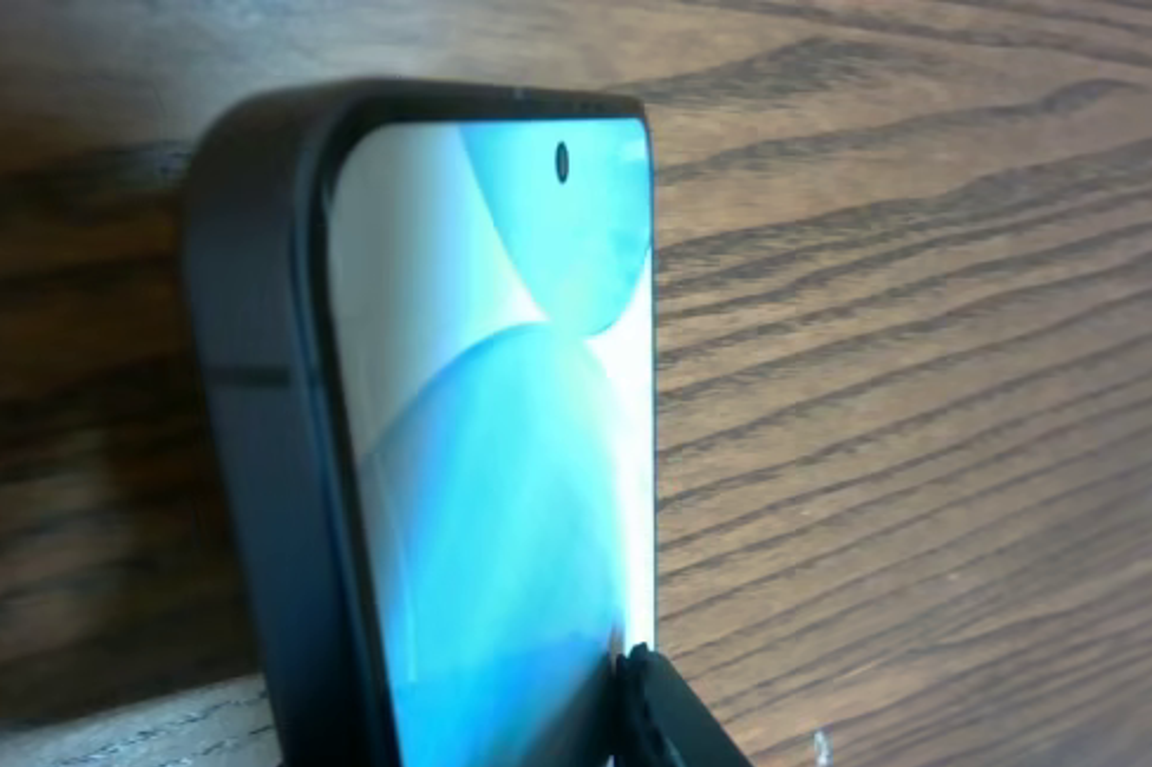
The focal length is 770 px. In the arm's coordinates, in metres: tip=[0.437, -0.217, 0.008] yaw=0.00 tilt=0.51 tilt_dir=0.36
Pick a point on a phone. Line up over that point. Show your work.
Phone: at (416, 213)
Going straight down, the gripper lands at: (437, 636)
Gap right in the picture ≈ -0.017 m
Gap up in the picture ≈ 0.059 m
Picture right, in the arm's axes = (cos(yaw), sin(yaw)) = (cos(0.00), sin(0.00)) = (1.000, 0.000)
Picture up, in the arm's axes = (-sin(yaw), cos(yaw)) = (0.000, 1.000)
Move = gap right × picture right + gap up × picture up = -0.017 × (1.000, 0.000) + 0.059 × (0.000, 1.000) = (-0.017, 0.059) m
Goal = tip + move = (0.437, -0.217) + (-0.017, 0.059) = (0.420, -0.158) m
Length of the move = √((-0.017)² + 0.059²) = 0.061 m
Lined up before the move (within 0.02 m)? 0.061 ≥ 0.02, so no
